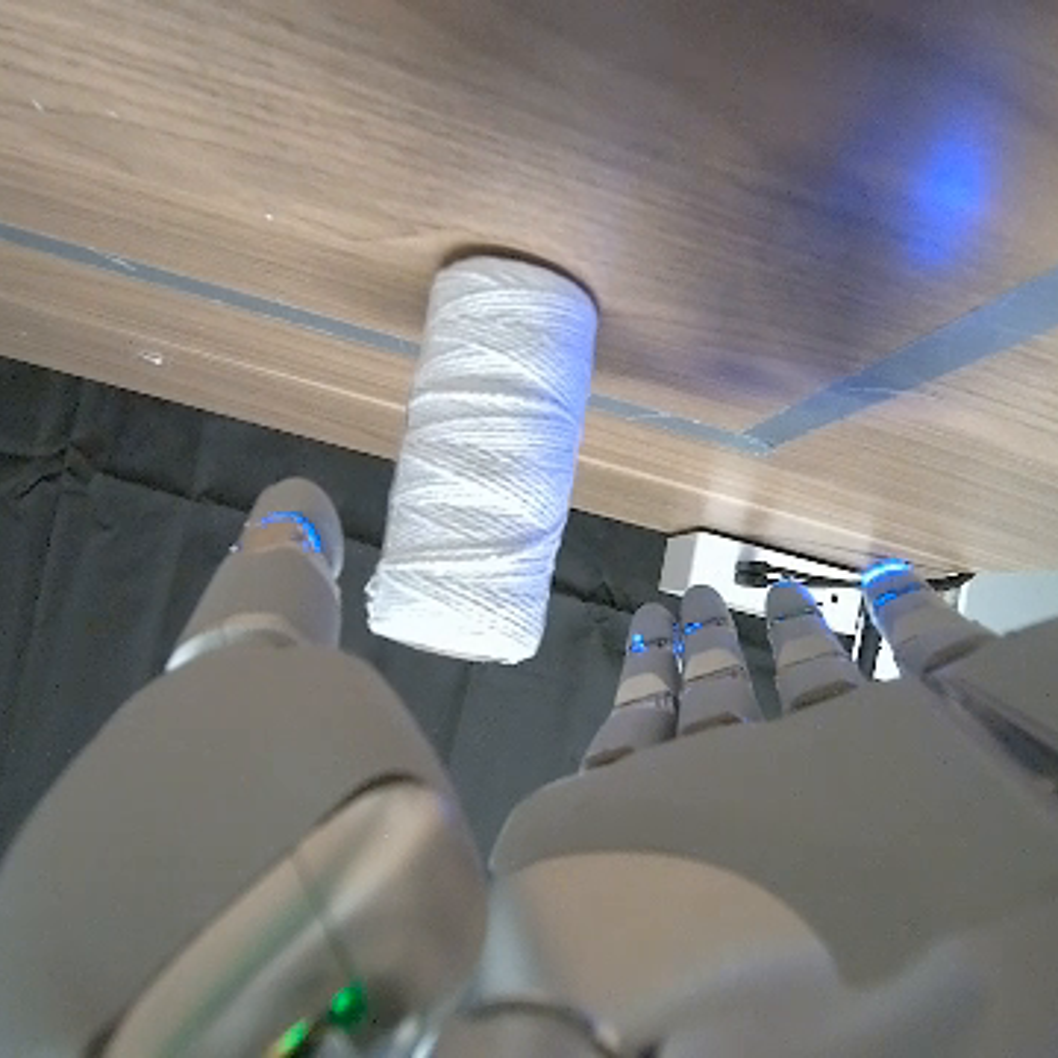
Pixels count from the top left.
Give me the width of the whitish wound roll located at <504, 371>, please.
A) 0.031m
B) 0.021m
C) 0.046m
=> C
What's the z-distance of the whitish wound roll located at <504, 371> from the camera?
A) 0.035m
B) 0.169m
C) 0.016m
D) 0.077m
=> B
